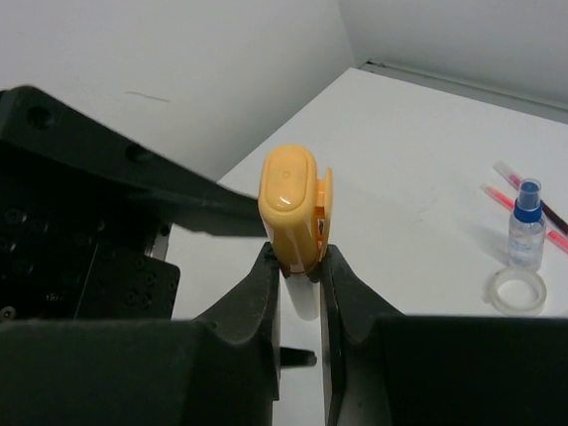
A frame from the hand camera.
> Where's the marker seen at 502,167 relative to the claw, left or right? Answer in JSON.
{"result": "right"}
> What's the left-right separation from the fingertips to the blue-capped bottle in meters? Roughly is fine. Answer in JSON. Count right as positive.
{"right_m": 0.20}
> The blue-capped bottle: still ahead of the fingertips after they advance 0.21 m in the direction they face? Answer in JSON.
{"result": false}
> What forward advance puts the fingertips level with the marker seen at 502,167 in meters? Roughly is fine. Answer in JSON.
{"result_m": 0.28}
